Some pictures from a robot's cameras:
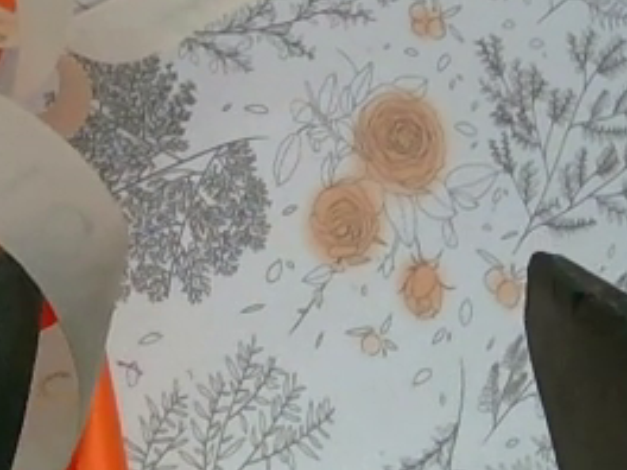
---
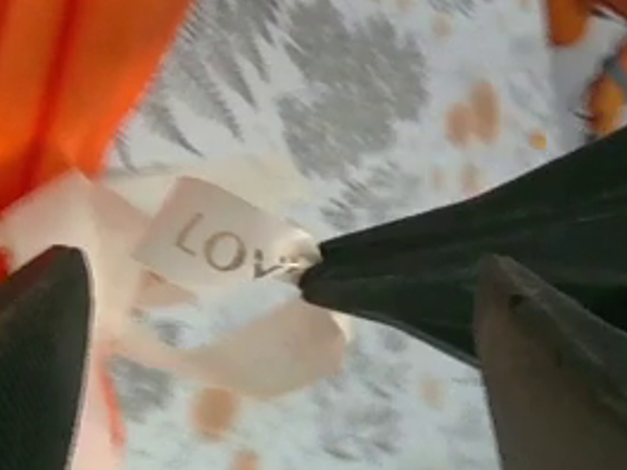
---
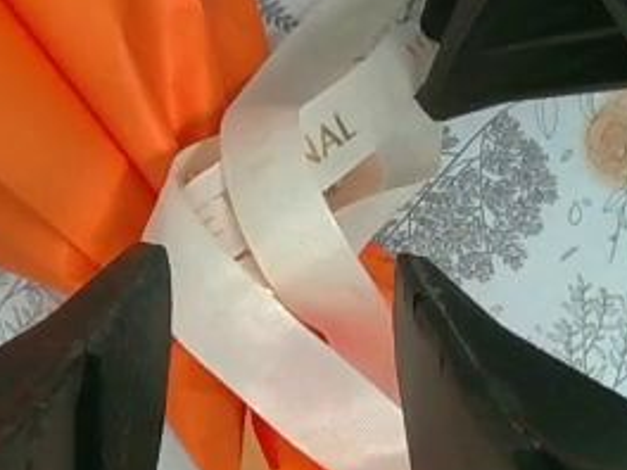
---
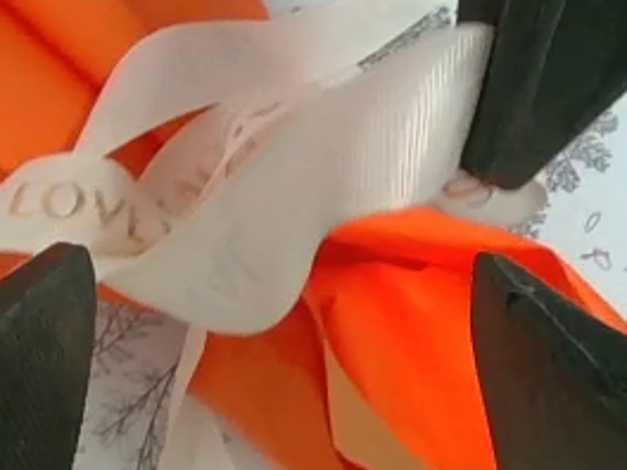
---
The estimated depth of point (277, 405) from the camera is 22.2 cm.
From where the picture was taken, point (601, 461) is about 9.1 cm away.
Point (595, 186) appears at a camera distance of 30.2 cm.
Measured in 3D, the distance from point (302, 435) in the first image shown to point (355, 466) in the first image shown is 2.2 cm.
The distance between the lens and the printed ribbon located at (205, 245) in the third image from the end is 21.0 cm.
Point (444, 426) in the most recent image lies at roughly 20.5 cm from the camera.
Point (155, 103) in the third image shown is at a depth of 27.4 cm.
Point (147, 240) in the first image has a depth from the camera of 30.1 cm.
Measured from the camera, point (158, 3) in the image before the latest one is 27.6 cm away.
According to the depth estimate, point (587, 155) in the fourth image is 30.6 cm from the camera.
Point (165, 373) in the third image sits 13.8 cm from the camera.
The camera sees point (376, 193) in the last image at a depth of 13.0 cm.
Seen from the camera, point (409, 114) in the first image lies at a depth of 35.6 cm.
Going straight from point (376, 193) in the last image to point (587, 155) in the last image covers 19.4 cm.
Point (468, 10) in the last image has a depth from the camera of 12.9 cm.
